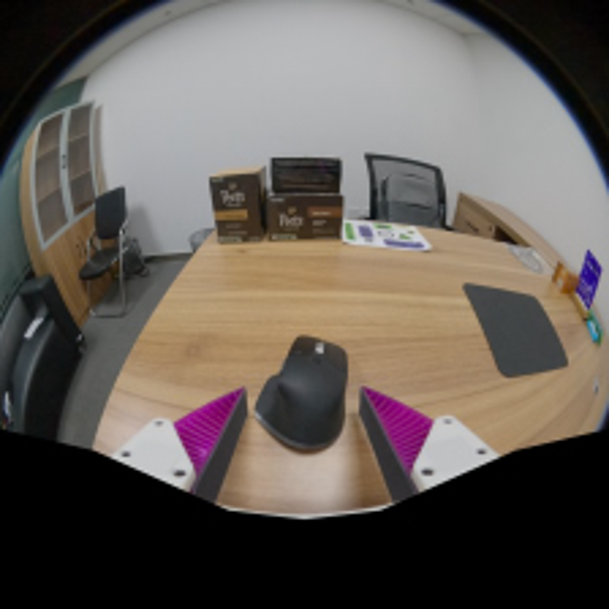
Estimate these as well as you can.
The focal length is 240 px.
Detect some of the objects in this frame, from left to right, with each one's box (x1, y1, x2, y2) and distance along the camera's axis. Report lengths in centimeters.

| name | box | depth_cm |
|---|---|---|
| gray trash bin | [190, 228, 215, 253] | 169.0 |
| brown coffee box | [209, 166, 266, 245] | 39.9 |
| black computer mouse | [256, 337, 348, 451] | 17.5 |
| brown coffee box | [266, 193, 343, 242] | 43.6 |
| white printed paper | [343, 220, 432, 250] | 50.9 |
| black chair | [364, 152, 451, 231] | 84.0 |

